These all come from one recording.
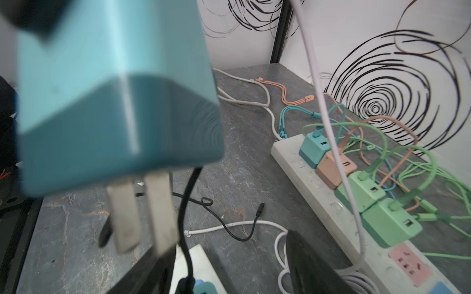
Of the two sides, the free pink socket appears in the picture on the right.
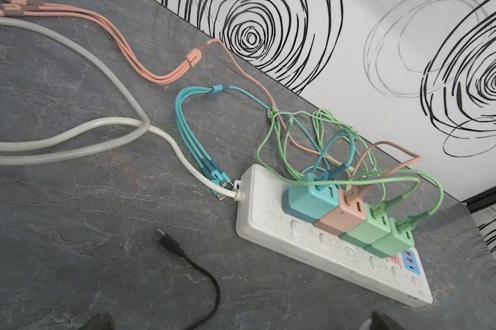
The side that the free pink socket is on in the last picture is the right.
